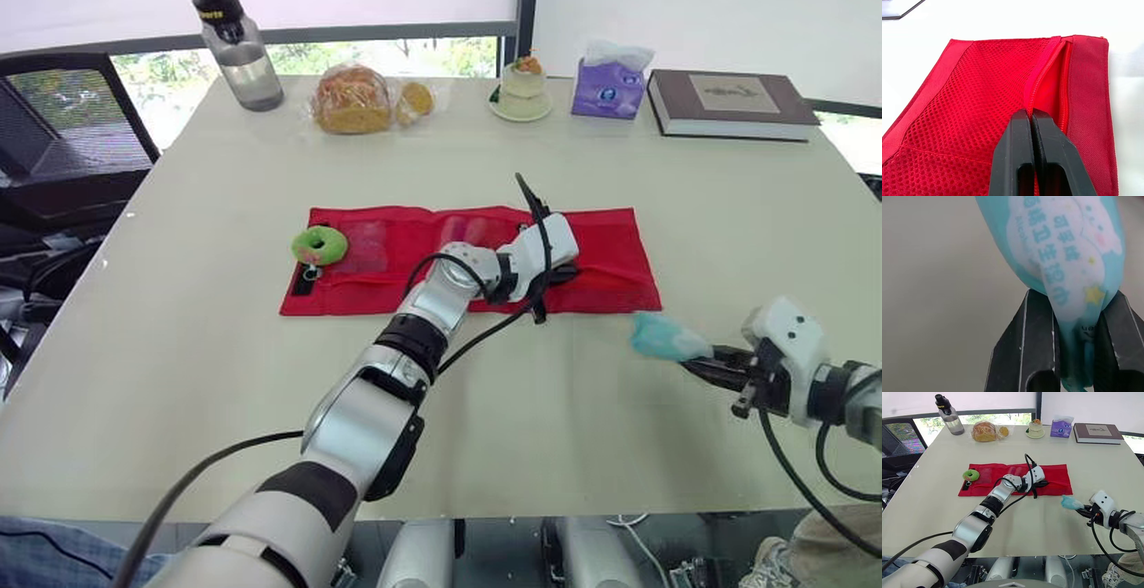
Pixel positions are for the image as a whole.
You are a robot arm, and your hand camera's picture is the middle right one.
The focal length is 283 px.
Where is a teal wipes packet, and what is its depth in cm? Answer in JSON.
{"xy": [1055, 239], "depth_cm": 6.5}
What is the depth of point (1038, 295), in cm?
7.1
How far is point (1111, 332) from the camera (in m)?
0.062
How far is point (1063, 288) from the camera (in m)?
0.064
